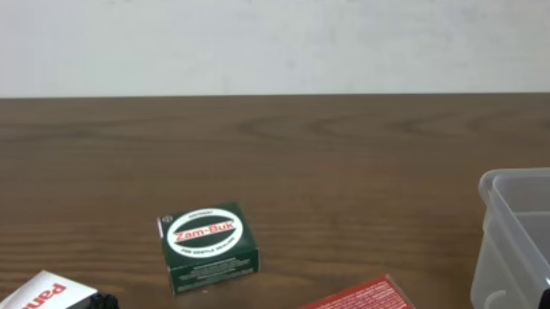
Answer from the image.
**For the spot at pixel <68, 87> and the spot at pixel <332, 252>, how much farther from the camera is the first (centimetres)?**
Close to 27.6 cm.

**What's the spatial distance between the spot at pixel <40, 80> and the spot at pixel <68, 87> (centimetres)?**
My estimate is 3.6 cm.

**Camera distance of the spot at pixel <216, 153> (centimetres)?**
Roughly 48.5 cm from the viewpoint.

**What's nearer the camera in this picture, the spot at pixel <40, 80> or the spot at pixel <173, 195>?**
The spot at pixel <173, 195> sits closer.

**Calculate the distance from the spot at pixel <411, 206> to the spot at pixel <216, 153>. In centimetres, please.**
My estimate is 21.7 cm.

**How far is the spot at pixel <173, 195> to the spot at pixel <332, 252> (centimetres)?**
The distance is about 16.3 cm.

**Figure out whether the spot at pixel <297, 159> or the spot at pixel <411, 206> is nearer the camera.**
the spot at pixel <411, 206>

